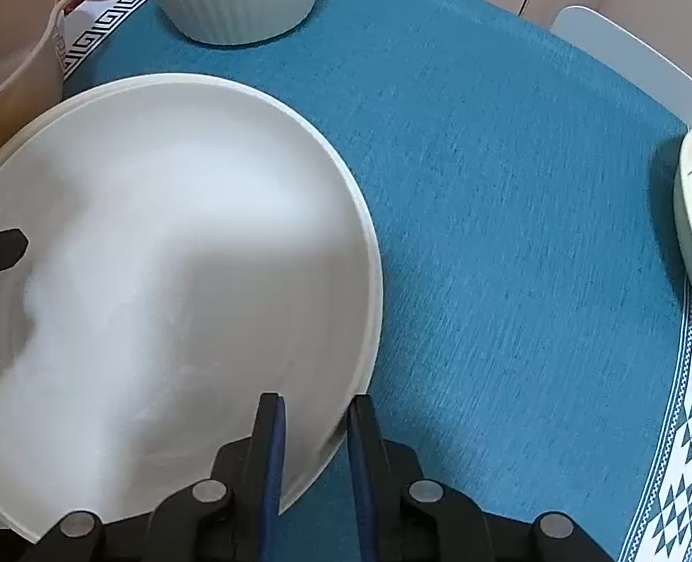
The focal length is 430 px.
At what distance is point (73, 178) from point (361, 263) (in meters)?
0.120

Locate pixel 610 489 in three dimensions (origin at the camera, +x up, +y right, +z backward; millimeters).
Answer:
(-101, 134, -168)

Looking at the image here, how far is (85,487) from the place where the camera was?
4.77 inches

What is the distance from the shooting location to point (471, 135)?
0.713 ft

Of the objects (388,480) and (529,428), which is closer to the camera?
(388,480)

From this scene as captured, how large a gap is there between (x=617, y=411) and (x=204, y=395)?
0.631 feet

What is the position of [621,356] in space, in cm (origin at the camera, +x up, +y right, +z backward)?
(-3.7, 14.3, -18.8)

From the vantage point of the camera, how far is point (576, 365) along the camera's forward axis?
18.5cm

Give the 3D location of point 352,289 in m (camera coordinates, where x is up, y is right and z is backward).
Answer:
(-0.003, 0.002, -0.130)

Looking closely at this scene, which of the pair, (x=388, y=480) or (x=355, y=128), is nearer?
(x=388, y=480)

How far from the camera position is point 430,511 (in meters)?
0.068

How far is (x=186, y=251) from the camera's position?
160mm

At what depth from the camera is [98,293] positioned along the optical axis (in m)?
0.156

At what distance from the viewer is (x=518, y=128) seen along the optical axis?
0.223 m

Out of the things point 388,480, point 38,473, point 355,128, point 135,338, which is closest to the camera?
point 388,480

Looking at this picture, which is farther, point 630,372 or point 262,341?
point 630,372

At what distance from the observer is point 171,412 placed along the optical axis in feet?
0.480

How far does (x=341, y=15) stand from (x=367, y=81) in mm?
58

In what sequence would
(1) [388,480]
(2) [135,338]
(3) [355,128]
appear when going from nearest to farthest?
(1) [388,480]
(2) [135,338]
(3) [355,128]

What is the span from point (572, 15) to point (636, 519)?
0.947 ft

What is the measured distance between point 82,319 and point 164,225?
0.052m

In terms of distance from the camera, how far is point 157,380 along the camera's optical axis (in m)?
0.151

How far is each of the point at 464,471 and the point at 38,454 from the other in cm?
16.9
